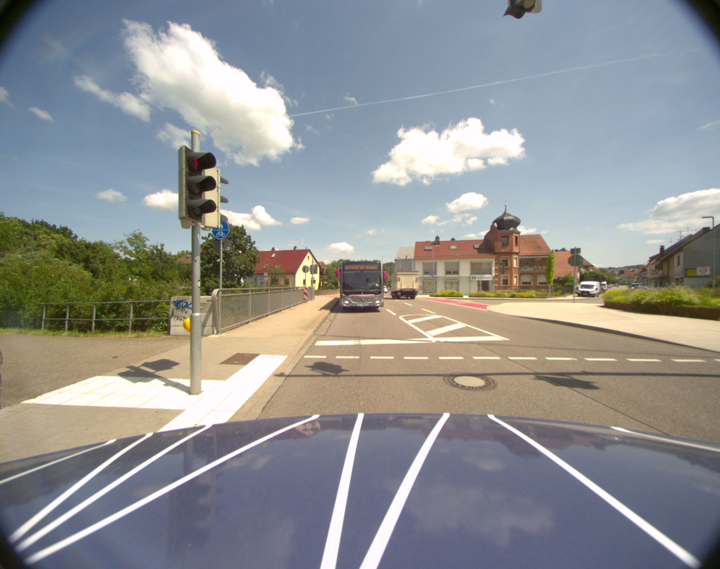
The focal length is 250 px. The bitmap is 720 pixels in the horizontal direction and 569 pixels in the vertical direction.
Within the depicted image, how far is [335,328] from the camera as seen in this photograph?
397 inches

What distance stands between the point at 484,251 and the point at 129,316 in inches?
1663

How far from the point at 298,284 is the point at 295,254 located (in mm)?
7084

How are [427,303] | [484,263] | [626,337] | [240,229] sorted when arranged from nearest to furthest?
[626,337] < [427,303] < [240,229] < [484,263]

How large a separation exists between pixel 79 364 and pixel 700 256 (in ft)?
177

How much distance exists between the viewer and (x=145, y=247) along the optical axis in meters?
44.6

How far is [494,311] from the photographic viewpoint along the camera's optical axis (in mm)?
14767

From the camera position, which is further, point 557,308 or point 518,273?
point 518,273

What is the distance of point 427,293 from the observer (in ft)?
137

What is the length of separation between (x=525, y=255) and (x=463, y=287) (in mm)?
10890

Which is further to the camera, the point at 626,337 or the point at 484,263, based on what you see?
the point at 484,263

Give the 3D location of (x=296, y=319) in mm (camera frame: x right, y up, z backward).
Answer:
(-2941, -1471, -11503)

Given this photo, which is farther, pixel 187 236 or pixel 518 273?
pixel 518 273

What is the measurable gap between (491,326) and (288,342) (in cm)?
755

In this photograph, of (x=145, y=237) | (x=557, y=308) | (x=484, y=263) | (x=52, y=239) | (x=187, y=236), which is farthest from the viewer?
(x=52, y=239)

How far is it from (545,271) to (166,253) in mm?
61595

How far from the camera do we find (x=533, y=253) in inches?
1580

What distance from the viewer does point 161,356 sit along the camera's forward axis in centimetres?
557

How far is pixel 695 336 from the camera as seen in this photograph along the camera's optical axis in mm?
7007

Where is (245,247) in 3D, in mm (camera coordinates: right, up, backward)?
(-17399, 5951, -37904)

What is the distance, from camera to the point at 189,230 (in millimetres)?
3208

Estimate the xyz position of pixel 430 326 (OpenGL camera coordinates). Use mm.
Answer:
(2741, -1547, -10036)

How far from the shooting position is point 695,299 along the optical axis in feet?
32.9
